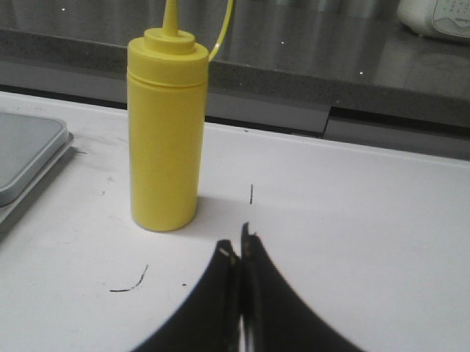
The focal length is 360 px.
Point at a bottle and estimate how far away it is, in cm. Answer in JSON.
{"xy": [167, 62], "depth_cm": 25.1}
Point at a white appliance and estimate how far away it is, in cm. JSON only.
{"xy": [439, 18], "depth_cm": 80.2}
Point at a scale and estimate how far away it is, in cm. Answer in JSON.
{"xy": [33, 142], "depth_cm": 36.9}
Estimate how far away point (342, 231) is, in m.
0.371
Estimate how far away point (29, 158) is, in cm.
34.5
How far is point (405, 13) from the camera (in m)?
0.878
